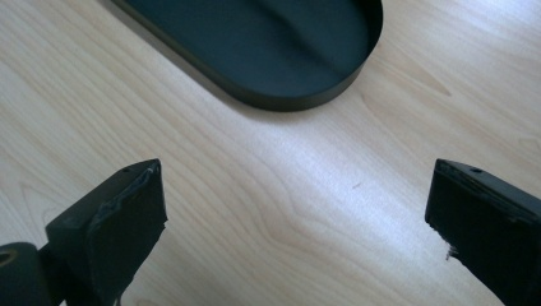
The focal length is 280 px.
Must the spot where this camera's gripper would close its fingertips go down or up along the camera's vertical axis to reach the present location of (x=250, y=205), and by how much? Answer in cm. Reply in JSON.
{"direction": "down", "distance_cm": 3.4}

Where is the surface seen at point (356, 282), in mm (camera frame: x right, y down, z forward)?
(62, 93, 197)

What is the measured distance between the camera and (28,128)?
0.744 ft

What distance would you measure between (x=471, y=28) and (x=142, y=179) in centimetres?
30.5

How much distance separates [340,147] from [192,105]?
126mm

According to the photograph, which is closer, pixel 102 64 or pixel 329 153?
pixel 329 153

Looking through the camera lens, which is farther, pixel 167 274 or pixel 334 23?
pixel 334 23

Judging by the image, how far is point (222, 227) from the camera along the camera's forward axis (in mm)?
206

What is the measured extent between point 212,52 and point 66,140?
0.140m

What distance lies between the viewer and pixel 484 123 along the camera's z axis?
0.228 m

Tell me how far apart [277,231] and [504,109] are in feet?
0.707

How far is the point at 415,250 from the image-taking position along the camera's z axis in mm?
202

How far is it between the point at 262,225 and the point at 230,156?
0.193ft

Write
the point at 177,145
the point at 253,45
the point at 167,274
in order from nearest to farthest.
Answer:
the point at 167,274 → the point at 177,145 → the point at 253,45

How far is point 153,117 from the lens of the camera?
22.9 cm

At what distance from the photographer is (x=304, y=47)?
0.243m

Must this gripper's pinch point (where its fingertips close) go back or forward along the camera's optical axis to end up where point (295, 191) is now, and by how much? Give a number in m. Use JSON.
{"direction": "forward", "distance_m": 0.101}

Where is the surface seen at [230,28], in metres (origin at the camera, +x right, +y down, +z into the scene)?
(-0.036, -0.112, 0.249)

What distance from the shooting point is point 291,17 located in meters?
0.251

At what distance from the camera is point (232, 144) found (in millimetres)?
223

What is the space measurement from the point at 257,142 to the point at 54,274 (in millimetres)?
173

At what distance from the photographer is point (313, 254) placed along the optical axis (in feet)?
0.661

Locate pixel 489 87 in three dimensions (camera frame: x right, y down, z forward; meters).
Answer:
(0.188, -0.056, 0.236)

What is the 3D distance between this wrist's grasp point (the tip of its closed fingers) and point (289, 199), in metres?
0.104

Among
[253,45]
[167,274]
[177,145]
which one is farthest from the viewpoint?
[253,45]

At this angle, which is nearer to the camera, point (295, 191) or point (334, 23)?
point (295, 191)

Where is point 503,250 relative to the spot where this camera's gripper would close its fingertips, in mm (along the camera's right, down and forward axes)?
(47, 17, -46)
